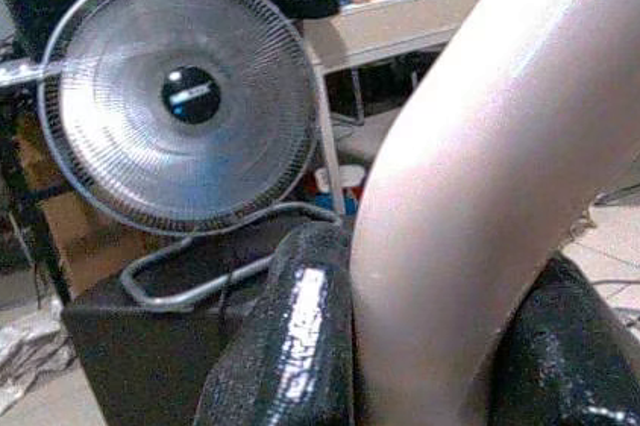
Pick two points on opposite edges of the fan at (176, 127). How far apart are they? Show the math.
Real span ≈ 41.6 cm
Edge pixels: (72, 185), (306, 57)
Span in pixels = √((306 − 72)² + (185 − 57)²) = 267 px
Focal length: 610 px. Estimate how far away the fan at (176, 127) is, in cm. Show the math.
Depth = focal length × real span ÷ span in pixels = 610 × 41.6 ÷ 267 = 95.0 cm
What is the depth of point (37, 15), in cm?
118.4
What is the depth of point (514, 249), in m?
0.064
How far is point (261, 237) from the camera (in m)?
1.094
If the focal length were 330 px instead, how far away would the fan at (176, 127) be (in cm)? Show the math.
Depth = focal length × real span ÷ span in pixels = 330 × 41.6 ÷ 267 = 51.4 cm
